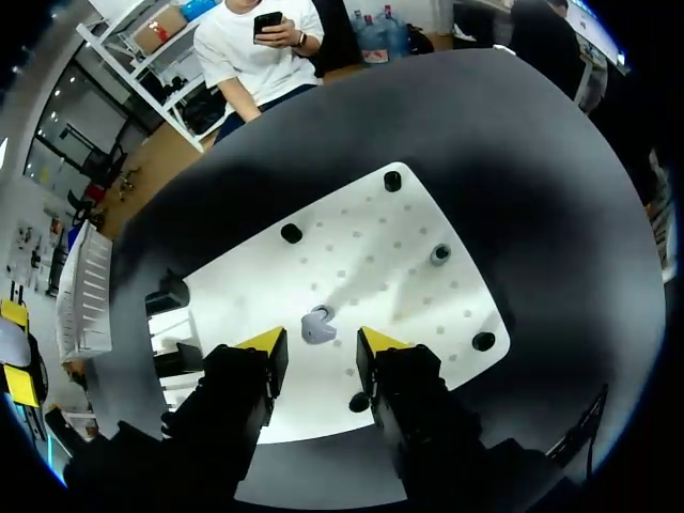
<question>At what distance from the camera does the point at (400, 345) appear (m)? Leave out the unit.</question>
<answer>0.089</answer>
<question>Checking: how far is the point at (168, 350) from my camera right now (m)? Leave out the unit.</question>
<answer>0.166</answer>
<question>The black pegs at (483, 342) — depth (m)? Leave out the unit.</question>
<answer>0.100</answer>
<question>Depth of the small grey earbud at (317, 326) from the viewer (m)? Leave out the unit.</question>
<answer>0.110</answer>
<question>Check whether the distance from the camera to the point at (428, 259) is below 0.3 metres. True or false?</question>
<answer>True.</answer>
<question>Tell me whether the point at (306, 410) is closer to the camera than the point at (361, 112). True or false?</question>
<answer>True.</answer>
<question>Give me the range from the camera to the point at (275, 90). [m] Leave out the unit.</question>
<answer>0.658</answer>
